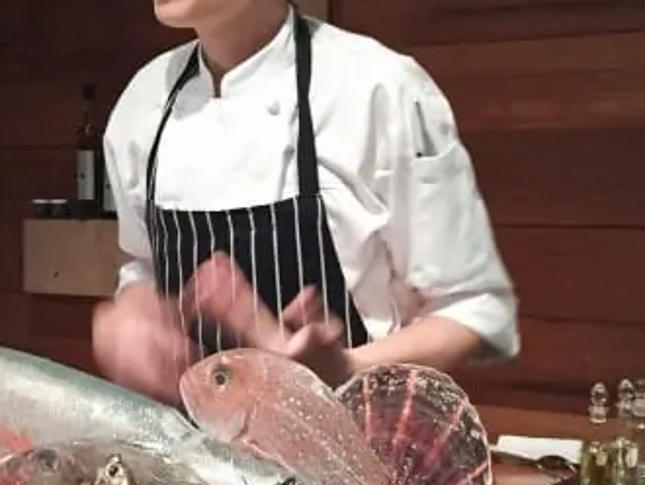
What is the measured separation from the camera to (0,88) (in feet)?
8.51

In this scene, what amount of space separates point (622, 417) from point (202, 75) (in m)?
0.91

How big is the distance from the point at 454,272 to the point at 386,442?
0.44 metres

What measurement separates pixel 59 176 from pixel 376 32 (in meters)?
0.73

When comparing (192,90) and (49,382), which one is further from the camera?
(192,90)

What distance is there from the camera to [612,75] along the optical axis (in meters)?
1.96

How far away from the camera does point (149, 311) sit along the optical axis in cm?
107

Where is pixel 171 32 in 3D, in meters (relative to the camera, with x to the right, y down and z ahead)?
(-0.28, -0.38, 2.37)

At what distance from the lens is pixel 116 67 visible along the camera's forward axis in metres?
2.44

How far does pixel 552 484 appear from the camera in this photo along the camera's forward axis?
1.73 meters

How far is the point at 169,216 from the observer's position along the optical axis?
3.91 ft

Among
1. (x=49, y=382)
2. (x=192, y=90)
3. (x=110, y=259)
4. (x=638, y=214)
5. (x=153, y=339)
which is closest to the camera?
(x=49, y=382)

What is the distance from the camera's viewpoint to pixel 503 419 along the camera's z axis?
6.78ft

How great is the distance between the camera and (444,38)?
6.92 feet

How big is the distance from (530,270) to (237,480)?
1.47m

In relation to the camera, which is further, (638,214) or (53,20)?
(53,20)

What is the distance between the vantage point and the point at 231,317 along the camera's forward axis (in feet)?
3.33

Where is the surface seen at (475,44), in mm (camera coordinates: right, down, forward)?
(242, -314, 2077)

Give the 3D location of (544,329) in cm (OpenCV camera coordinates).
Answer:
(35, 14, 204)

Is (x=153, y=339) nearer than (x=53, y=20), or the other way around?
(x=153, y=339)

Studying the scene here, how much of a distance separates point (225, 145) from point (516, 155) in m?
0.97

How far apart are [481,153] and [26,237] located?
94 cm

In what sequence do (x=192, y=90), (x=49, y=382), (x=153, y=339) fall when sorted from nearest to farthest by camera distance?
(x=49, y=382) < (x=153, y=339) < (x=192, y=90)
